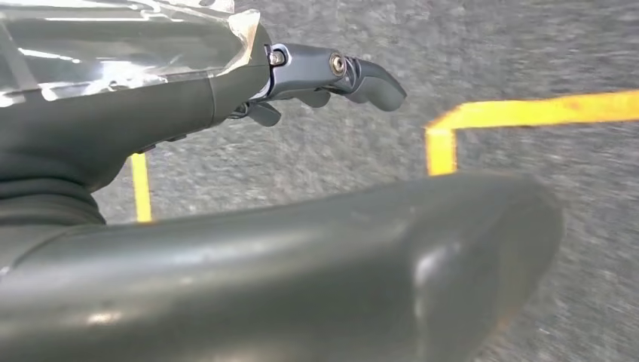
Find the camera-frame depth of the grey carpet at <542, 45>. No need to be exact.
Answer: About 53 cm
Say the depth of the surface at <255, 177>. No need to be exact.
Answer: About 69 cm
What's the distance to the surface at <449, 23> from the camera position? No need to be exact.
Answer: About 57 cm
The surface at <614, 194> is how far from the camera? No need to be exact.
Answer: About 50 cm
